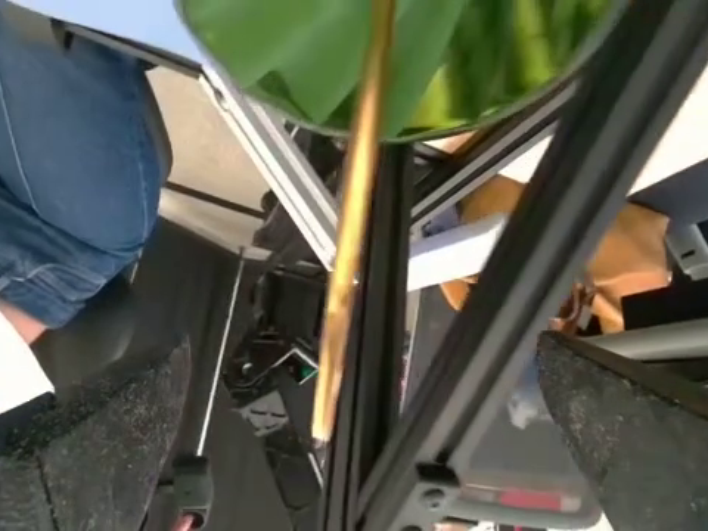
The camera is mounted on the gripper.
Q1. distance from camera to the surface at x=394, y=484 (cm)? Tell me briefly.
A1. 18.9 cm from the camera.

Q2. Estimate the distance that separates the surface at x=394, y=484 and the surface at x=30, y=412. Use cm. Tell me briefly.
A2. About 15.4 cm apart.

Q3. Between the surface at x=465, y=309 and the surface at x=30, y=412, which is at greater depth? Answer in a sentence.
A3. My answer is the surface at x=465, y=309.

